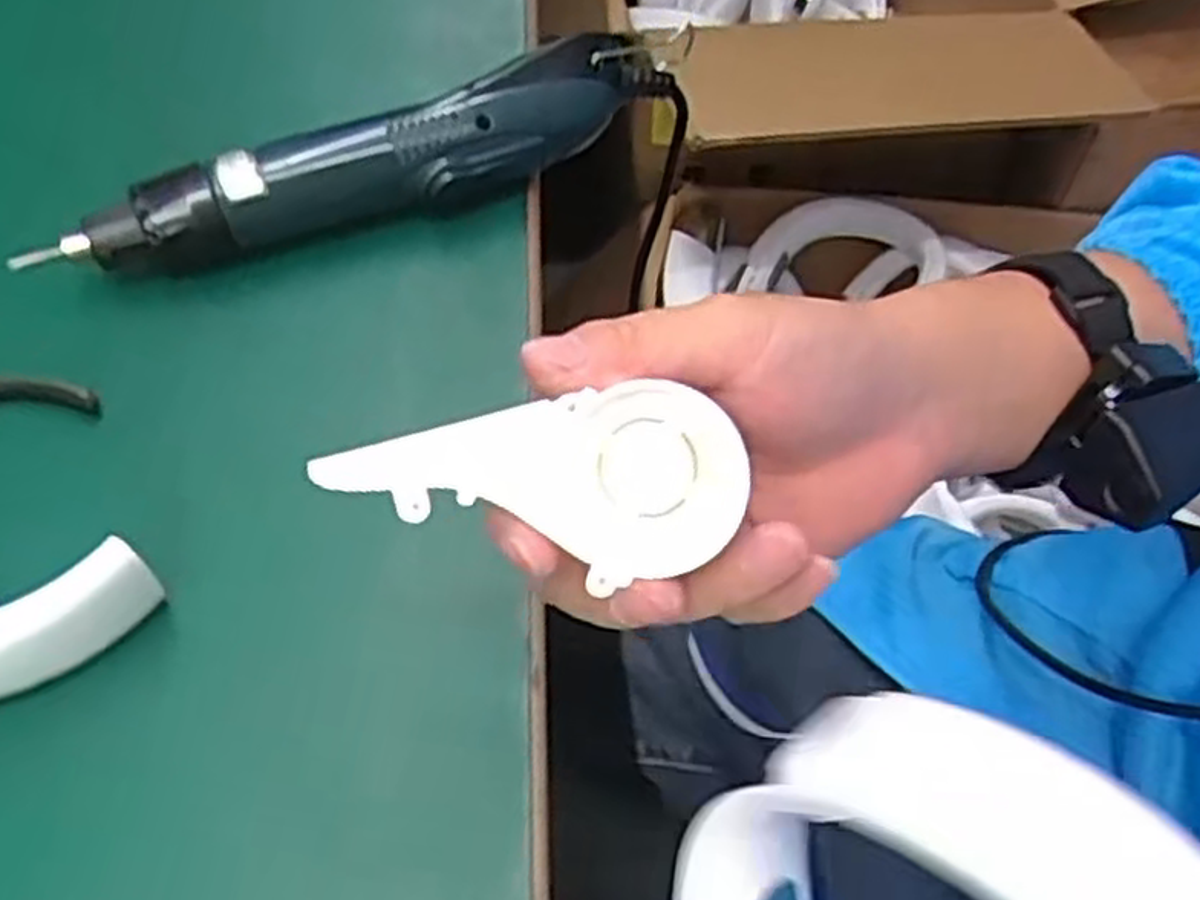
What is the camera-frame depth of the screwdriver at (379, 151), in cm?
40.9
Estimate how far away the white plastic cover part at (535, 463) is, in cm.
25.2
